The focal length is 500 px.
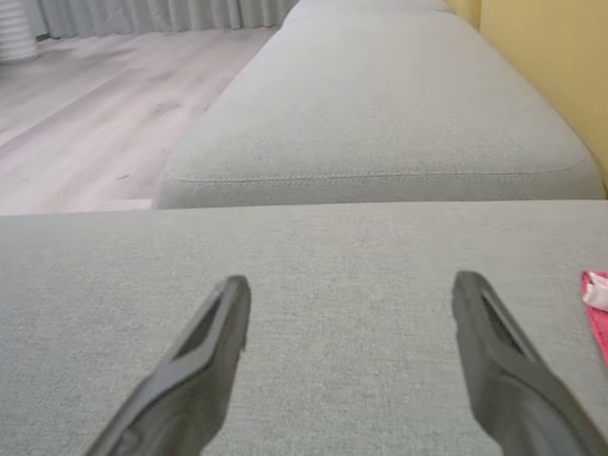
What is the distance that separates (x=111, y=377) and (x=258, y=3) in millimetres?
3668

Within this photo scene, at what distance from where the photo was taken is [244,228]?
0.405 m

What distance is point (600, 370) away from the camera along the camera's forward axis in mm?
238

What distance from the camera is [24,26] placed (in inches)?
122.80

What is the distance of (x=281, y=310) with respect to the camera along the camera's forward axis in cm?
29.7

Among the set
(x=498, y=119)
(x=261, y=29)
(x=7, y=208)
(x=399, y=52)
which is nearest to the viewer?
(x=498, y=119)

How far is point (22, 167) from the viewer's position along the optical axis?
64.63 inches

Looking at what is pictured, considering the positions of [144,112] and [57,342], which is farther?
[144,112]

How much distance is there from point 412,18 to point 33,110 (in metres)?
1.666

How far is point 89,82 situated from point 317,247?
2546mm

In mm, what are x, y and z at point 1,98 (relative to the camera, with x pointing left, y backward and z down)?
(1391, -2439, -595)

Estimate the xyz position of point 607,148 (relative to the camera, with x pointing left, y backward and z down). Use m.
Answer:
(-0.368, -0.583, -0.097)

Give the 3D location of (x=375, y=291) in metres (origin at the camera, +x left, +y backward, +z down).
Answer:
(-0.044, -0.307, 0.040)

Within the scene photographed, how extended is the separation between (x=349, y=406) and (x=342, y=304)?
7.6 centimetres

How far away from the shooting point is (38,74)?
9.258 feet

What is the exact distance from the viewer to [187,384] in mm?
79

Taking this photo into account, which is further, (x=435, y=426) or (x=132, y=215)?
(x=132, y=215)

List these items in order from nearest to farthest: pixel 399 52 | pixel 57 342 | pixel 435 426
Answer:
pixel 435 426 < pixel 57 342 < pixel 399 52

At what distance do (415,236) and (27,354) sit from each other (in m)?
0.257

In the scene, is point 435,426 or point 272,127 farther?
point 272,127

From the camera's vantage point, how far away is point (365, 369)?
0.252m

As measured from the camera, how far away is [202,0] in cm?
359.9

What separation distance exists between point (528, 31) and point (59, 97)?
2.097m
